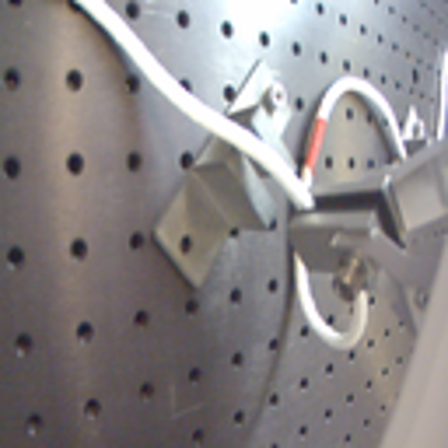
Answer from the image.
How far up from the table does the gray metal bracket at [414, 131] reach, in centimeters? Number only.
2.2
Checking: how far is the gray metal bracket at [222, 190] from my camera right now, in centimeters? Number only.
15.1
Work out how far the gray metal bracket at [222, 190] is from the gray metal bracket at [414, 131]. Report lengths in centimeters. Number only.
21.5
